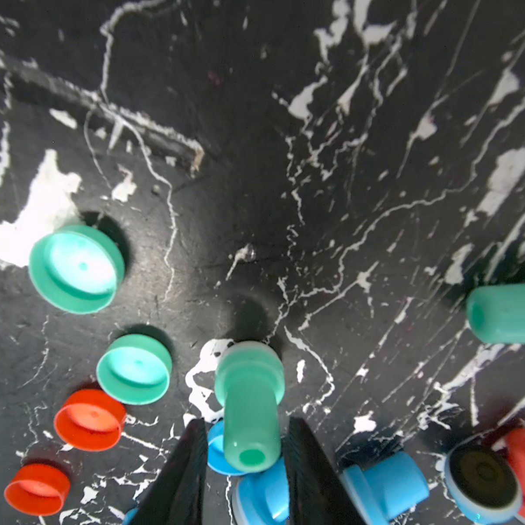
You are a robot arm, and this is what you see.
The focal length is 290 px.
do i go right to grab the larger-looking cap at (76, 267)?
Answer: No.
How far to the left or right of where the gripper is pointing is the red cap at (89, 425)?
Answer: Left by 3 inches.
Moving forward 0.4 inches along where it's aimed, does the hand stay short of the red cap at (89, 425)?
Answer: Yes.
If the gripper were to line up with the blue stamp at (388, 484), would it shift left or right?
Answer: Right.
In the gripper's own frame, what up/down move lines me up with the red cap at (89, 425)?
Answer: Shift 1 inch down.
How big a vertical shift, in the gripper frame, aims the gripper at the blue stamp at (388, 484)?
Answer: Down by 2 inches.
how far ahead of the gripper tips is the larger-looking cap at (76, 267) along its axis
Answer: 1 inch.
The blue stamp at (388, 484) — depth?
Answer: 5 inches.
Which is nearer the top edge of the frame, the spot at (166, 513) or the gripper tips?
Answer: The gripper tips are nearer the top of the frame than the spot at (166, 513).
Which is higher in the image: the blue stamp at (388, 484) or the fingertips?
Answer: In the image, the fingertips appear higher than the blue stamp at (388, 484).
